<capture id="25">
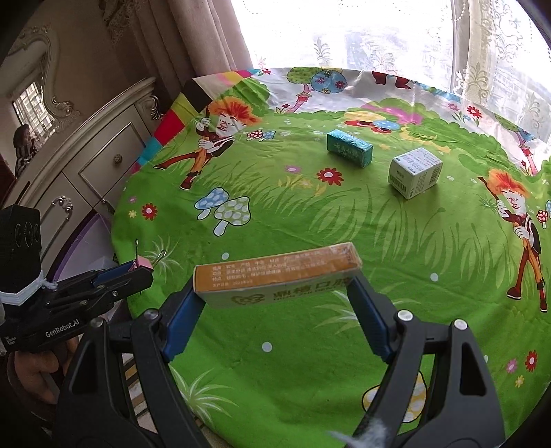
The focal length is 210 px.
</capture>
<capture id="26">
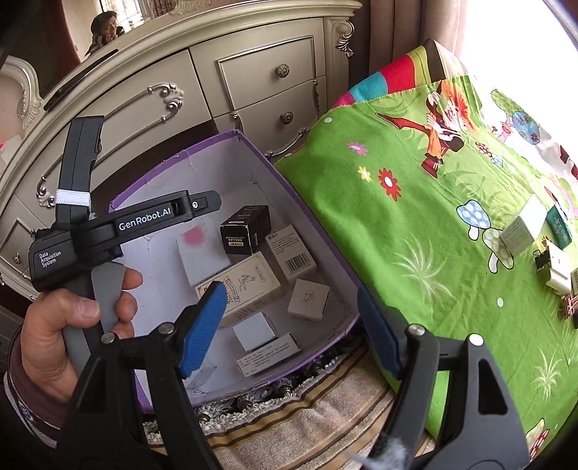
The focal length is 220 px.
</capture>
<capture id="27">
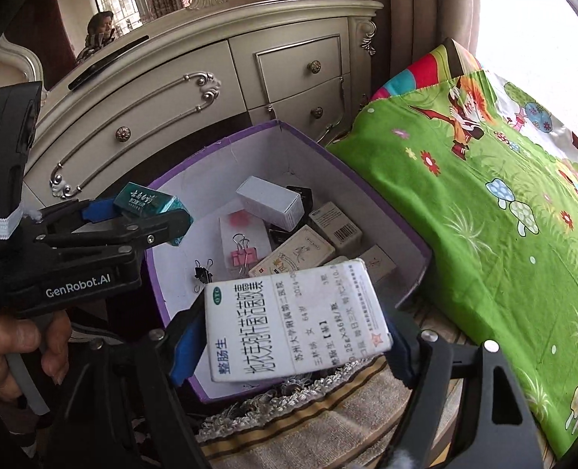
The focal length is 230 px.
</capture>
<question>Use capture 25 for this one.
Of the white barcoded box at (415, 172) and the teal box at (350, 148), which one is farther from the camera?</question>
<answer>teal box</answer>
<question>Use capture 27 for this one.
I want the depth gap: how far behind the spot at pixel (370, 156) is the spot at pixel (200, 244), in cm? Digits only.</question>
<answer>13.1</answer>
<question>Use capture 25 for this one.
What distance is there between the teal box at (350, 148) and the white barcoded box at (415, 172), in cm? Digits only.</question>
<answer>10.5</answer>
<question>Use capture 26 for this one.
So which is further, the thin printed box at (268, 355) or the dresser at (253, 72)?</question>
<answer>dresser</answer>
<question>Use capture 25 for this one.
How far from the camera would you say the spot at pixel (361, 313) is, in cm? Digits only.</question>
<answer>8.8</answer>
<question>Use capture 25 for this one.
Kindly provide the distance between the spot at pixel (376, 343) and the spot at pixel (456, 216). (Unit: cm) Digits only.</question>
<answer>23.7</answer>
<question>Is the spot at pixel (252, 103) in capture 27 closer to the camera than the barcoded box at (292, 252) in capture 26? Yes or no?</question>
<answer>No</answer>
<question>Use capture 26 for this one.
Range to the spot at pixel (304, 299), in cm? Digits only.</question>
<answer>23.8</answer>
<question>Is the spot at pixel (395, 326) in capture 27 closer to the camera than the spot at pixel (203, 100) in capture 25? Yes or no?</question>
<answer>Yes</answer>
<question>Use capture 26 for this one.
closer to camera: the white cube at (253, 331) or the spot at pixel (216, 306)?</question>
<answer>spot at pixel (216, 306)</answer>
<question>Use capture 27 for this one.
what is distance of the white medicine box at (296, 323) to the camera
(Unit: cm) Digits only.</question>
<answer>7.9</answer>
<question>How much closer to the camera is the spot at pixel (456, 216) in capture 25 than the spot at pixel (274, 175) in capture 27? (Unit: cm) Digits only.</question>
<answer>21.6</answer>
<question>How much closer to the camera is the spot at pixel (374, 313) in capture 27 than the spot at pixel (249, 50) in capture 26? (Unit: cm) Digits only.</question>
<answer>20.7</answer>
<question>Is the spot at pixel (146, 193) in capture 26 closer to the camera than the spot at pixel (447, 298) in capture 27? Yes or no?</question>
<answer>No</answer>
